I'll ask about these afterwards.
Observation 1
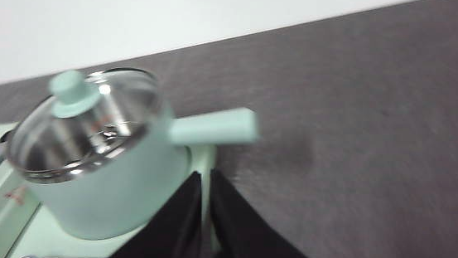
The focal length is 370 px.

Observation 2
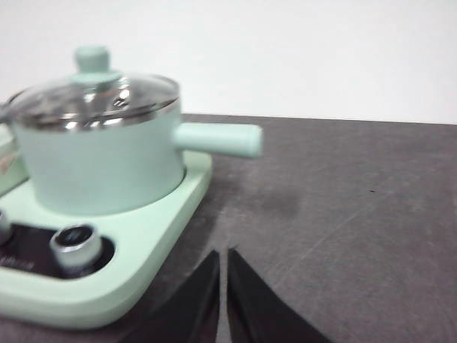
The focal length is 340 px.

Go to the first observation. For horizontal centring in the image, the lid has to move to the right.
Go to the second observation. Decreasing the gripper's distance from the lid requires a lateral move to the left.
